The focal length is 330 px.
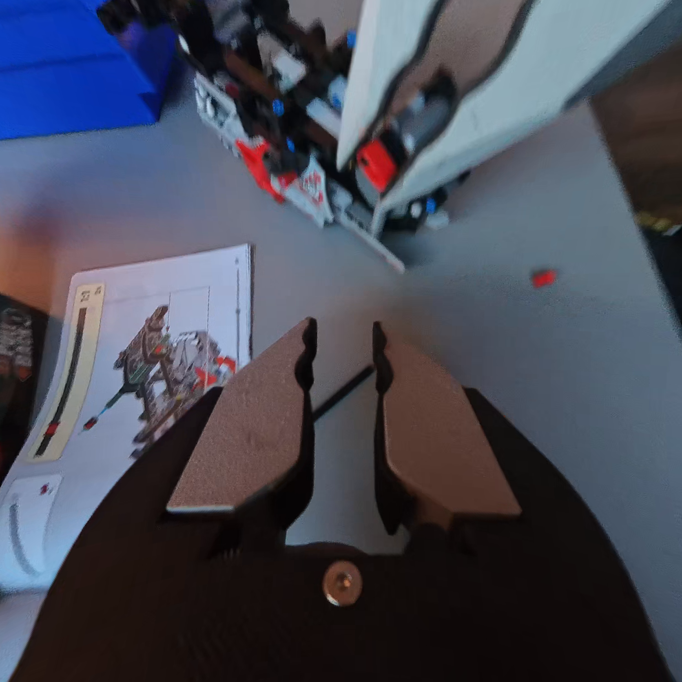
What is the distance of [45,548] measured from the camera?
0.156 m

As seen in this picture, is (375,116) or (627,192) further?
(627,192)

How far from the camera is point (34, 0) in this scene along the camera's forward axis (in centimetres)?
19.5

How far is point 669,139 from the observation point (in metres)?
0.997

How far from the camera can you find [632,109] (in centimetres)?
105.0

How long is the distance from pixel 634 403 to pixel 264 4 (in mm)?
264

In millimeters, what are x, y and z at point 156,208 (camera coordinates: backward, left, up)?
(-246, 135, 96)

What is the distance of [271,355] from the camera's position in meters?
0.108

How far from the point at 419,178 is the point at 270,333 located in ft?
0.392

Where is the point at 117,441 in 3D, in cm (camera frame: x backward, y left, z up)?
(-18.0, 12.3, -5.6)

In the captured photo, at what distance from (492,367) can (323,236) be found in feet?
0.433

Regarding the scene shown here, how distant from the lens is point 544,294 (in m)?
0.186

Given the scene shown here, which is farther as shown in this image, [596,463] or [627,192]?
[627,192]

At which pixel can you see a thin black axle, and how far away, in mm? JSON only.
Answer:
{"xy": [342, 390], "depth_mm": 181}

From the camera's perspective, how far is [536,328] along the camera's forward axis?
0.591 ft

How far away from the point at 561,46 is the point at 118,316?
250mm

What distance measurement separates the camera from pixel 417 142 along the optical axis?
4.78 inches

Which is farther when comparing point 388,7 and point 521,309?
point 521,309
